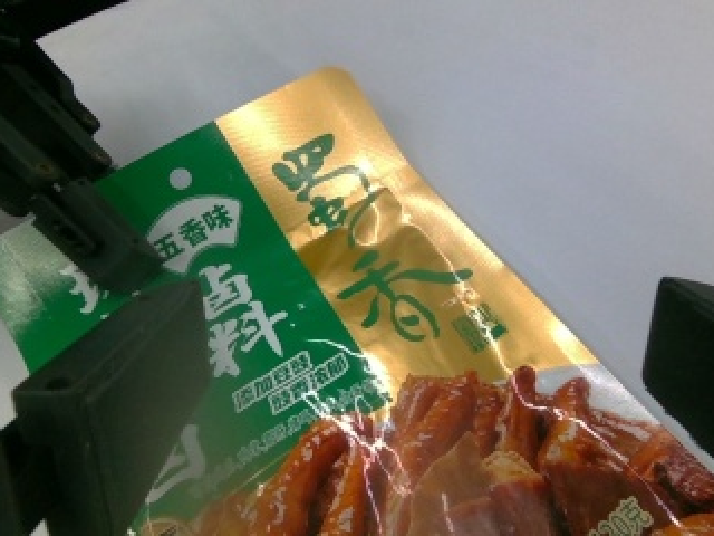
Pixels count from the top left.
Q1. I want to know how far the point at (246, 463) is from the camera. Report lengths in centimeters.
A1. Maybe 14.9 cm.

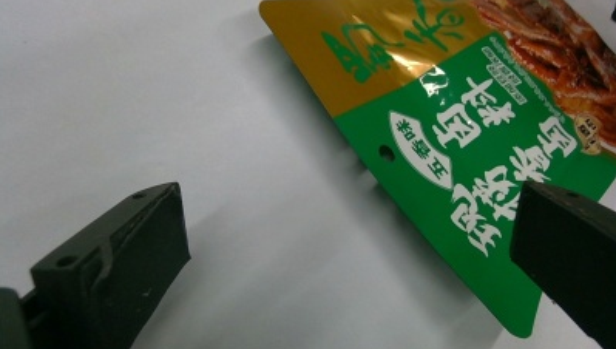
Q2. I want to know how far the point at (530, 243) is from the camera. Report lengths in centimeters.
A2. Maybe 8.2 cm.

